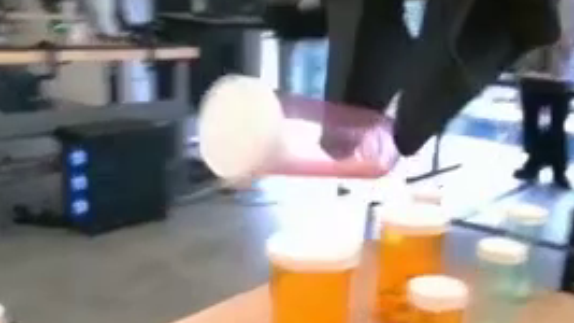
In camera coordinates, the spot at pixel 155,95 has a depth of 13 feet.
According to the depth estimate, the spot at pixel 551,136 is 14 feet from the camera.
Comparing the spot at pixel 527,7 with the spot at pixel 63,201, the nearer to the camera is the spot at pixel 527,7.
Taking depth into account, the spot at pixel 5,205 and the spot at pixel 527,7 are 12 feet apart.
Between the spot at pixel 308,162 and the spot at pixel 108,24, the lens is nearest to the spot at pixel 308,162.
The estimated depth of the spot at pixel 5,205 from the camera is 12 feet.
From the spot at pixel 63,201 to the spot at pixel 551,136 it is 9 feet.
